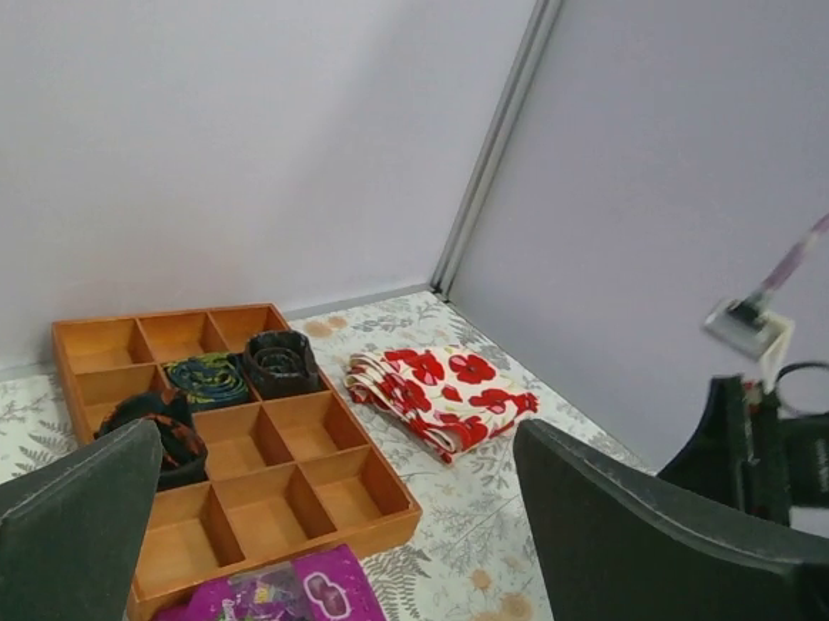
Q: Say right or left: where are the gripper jaws relative to the orange-brown compartment tray at x=302, y=492 in the photo?
A: Right
Q: Is the purple bag at x=294, y=613 within 75 centimeters of the gripper's fingertips by straight-line distance? Yes or no?
A: Yes
Q: Picture the gripper moving 10 centimeters forward the way it points: would its fingertips end up past the orange-brown compartment tray at x=302, y=492? Yes or no?
A: No
